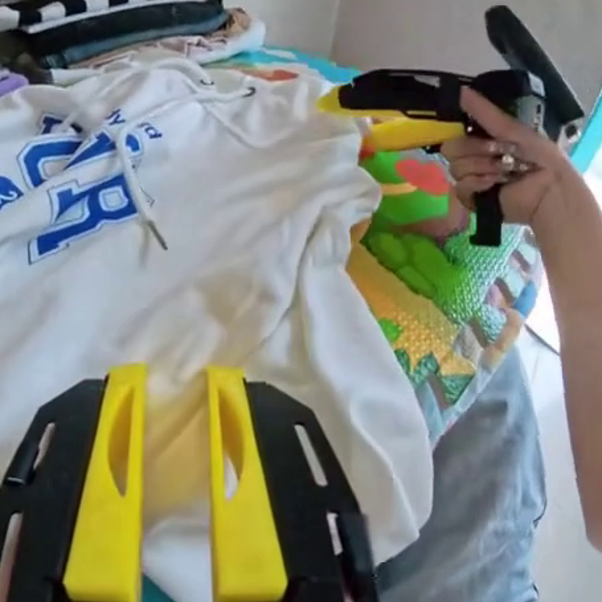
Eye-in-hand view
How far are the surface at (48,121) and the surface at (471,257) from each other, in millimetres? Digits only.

526

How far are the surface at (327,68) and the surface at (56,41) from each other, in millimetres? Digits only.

624

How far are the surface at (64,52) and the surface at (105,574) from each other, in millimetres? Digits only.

822

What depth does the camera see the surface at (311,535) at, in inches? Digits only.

2.6

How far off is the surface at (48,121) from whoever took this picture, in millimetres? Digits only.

365

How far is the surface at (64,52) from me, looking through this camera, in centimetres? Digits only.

53.5

